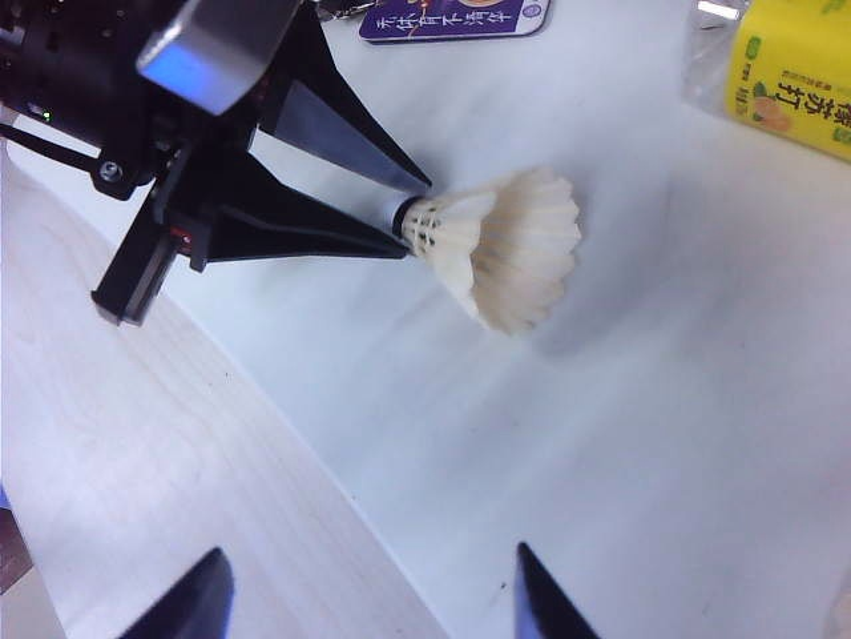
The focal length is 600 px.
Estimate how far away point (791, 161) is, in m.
0.250
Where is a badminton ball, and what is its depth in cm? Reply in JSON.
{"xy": [497, 240], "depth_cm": 24.2}
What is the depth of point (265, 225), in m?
0.221
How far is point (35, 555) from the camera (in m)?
0.328
